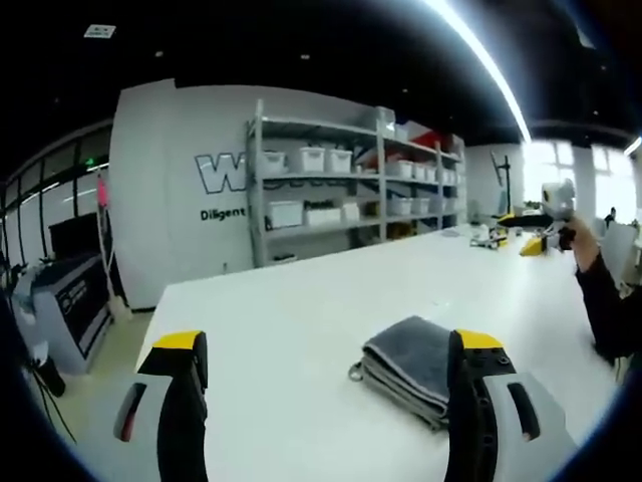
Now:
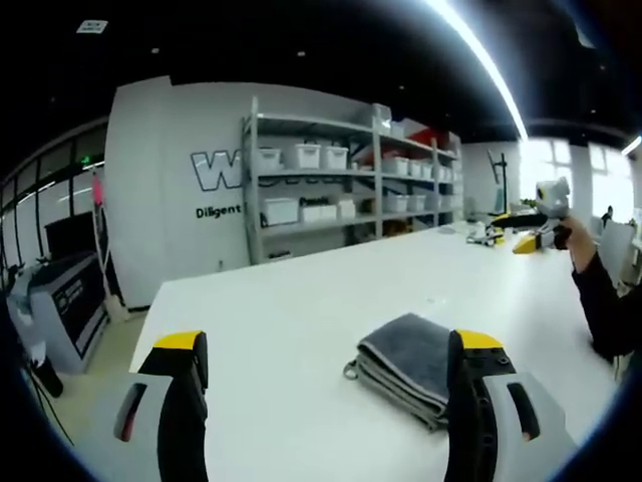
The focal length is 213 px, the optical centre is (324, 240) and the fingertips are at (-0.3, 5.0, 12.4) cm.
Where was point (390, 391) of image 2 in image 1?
[395, 392]
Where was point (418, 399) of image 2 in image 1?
[422, 399]
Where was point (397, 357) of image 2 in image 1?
[402, 360]
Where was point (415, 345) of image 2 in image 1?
[421, 348]
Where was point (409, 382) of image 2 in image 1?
[413, 383]
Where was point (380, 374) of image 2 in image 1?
[385, 375]
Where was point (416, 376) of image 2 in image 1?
[420, 377]
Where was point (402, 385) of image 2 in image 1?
[406, 386]
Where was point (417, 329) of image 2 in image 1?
[421, 332]
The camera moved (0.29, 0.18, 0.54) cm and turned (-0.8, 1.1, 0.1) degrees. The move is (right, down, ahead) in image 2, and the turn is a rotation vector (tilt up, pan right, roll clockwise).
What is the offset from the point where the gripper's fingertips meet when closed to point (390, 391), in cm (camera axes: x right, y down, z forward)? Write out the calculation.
Match in image 1: (395, 392)
Lens distortion: too large to triangulate
Depth ≈ 22.8 cm
Right of the camera ≈ 9.1 cm
Down from the camera ≈ 20.6 cm
From the fingertips = (right, down, depth) − fingertips = (9.1, 20.6, 22.8) − (-0.3, 5.0, 12.4) = (9.4, 15.6, 10.4) cm
Would the fingertips close on that exact spot? no
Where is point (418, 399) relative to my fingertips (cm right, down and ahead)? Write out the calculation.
Match in image 1: (422, 399)
Lens distortion: too large to triangulate
Depth ≈ 19.2 cm
Right of the camera ≈ 11.8 cm
Down from the camera ≈ 19.8 cm
From the fingertips = (right, down, depth) − fingertips = (11.8, 19.8, 19.2) − (-0.3, 5.0, 12.4) = (12.1, 14.8, 6.8) cm
Would the fingertips close on that exact spot? no
